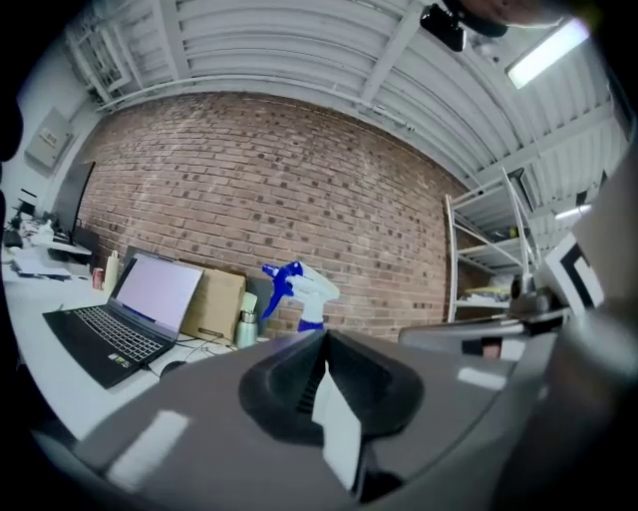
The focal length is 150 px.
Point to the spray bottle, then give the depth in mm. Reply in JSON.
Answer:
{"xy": [300, 289], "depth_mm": 179}

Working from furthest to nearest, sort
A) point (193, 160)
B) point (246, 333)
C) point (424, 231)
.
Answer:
point (424, 231), point (193, 160), point (246, 333)

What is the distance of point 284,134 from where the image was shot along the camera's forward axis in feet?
2.753

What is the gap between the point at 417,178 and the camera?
1.120 meters

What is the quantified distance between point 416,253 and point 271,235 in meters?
0.971

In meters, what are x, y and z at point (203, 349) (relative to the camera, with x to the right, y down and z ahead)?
(-0.340, 0.276, 0.331)

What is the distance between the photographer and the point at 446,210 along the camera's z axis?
1.182 m

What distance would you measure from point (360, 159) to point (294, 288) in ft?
3.702

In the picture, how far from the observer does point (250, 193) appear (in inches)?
28.93

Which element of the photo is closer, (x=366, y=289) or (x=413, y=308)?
(x=366, y=289)

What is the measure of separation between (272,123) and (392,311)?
1.505 metres

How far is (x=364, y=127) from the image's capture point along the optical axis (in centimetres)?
105.4

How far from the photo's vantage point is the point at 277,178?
2.575ft

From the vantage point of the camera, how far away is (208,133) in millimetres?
701

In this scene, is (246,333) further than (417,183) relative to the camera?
No

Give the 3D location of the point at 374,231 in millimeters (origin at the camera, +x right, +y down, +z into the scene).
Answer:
(335, -153, 902)

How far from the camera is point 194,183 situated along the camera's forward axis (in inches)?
25.80

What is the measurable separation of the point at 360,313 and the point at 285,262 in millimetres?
498
